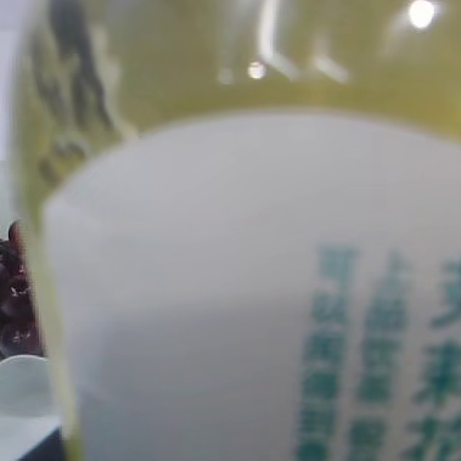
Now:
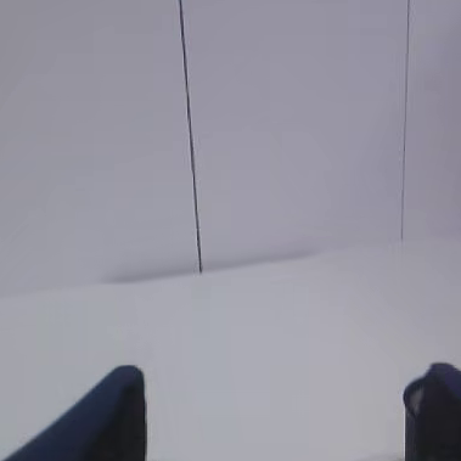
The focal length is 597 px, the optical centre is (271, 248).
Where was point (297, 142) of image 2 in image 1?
out of view
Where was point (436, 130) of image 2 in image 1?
out of view
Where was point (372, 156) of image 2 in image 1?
out of view
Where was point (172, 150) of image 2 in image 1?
out of view
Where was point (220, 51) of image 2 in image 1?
out of view
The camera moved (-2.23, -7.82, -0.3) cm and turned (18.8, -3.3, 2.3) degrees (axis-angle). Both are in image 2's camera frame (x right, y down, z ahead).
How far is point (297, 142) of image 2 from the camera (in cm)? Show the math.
Same point in image 1: out of view, so can't triangulate
Depth by eye ~ 86.7 cm
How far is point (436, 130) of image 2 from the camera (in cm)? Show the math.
Same point in image 1: out of view, so can't triangulate
Depth by eye ~ 93.6 cm
